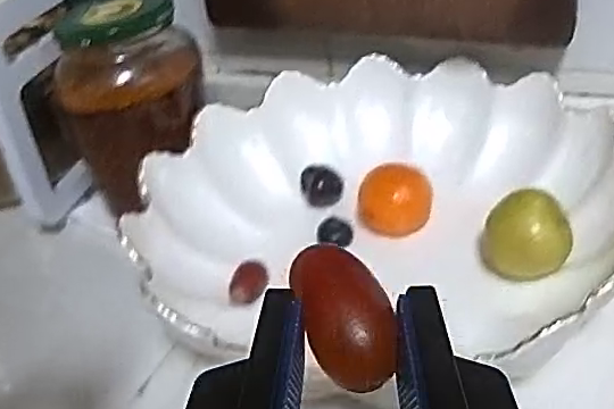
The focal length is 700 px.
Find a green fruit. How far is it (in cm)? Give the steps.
Position in the image: (523, 232)
Edge pixels: (526, 189), (526, 280)
Size in pixels = 280 − 189 = 91 px
True size ≈ 4.8 cm
Depth = focal length × true size ÷ size in pixels = 700 × 4.8 ÷ 91 = 36.9 cm
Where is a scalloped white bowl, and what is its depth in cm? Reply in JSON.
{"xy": [226, 201], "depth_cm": 43.6}
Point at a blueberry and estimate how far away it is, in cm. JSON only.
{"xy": [322, 186], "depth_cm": 44.2}
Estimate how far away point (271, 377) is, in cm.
9.4
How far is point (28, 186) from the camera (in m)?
0.438
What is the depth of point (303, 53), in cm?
54.1
